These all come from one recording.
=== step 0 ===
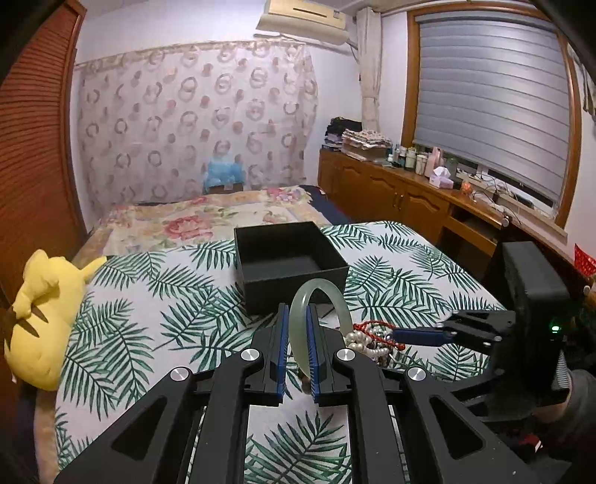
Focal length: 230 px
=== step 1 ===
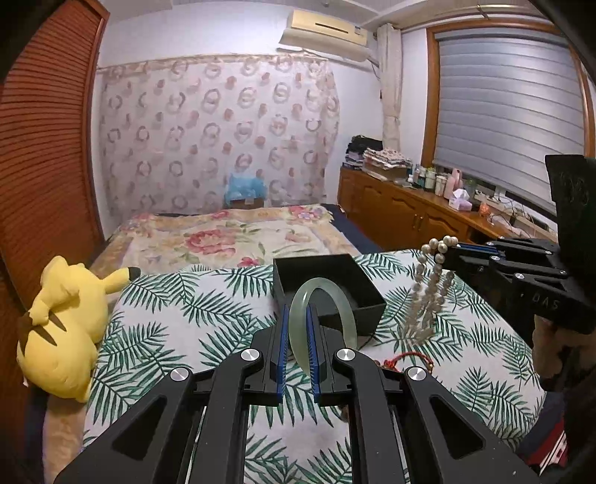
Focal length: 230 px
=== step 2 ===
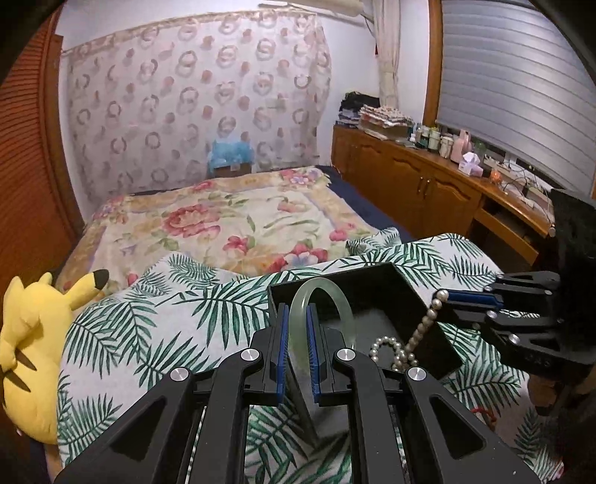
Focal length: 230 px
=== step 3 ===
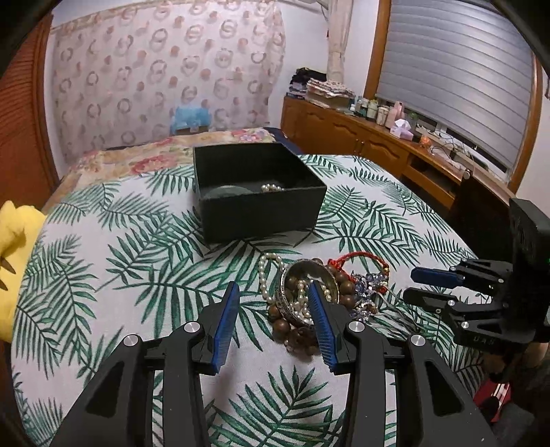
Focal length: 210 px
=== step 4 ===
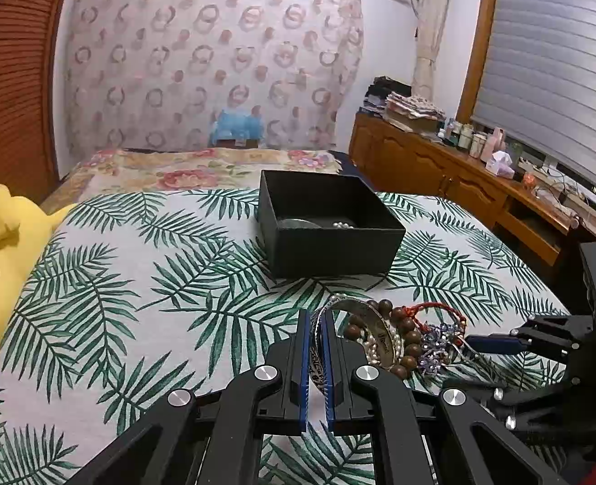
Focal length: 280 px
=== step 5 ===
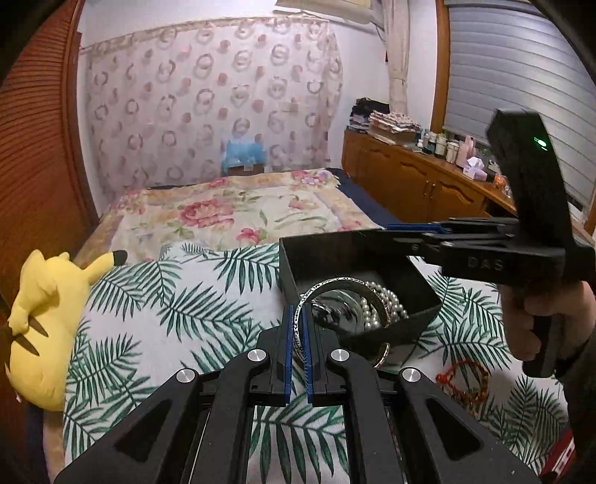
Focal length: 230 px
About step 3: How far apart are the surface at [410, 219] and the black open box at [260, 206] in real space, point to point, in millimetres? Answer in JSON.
{"result_mm": 257}
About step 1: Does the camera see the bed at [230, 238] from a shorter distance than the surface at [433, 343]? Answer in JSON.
{"result": false}
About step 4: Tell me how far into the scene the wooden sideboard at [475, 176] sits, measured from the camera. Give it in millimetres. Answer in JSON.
{"result_mm": 1192}
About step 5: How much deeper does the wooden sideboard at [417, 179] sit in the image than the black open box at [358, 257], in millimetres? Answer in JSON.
{"result_mm": 1058}
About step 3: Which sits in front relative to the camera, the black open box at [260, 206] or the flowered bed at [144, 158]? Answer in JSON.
{"result": "black open box"}
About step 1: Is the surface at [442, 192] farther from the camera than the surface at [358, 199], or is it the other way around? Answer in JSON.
{"result": "surface at [358, 199]"}
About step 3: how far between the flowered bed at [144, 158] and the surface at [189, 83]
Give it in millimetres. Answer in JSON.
{"result_mm": 1068}
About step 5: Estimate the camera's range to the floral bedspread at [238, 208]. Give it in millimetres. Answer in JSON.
{"result_mm": 1020}
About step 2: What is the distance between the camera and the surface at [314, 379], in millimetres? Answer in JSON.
{"result_mm": 73}
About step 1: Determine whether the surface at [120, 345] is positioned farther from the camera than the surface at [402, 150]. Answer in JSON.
{"result": false}
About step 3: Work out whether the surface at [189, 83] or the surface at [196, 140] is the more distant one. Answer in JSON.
{"result": "surface at [189, 83]"}
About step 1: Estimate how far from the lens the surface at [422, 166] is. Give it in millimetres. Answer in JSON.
{"result_mm": 1685}
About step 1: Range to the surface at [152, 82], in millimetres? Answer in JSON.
{"result_mm": 1254}
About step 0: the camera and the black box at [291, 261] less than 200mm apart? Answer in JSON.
{"result": false}
